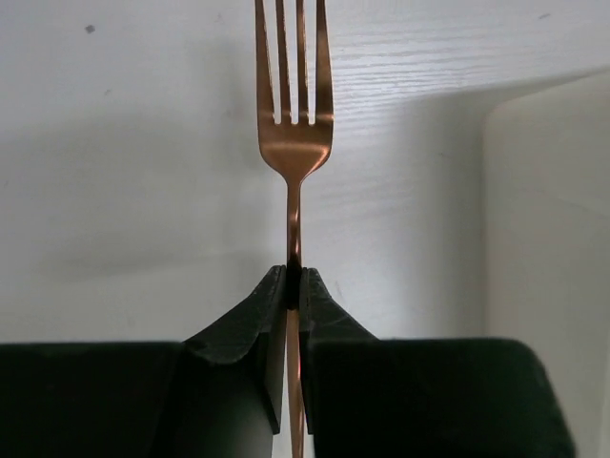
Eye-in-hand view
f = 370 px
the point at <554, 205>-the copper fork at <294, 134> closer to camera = copper fork at <294, 134>
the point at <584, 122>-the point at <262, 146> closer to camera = point at <262, 146>
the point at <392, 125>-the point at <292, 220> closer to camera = point at <292, 220>
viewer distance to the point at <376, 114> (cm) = 17.2
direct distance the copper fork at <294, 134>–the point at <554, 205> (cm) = 14.2
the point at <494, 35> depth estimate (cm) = 17.3
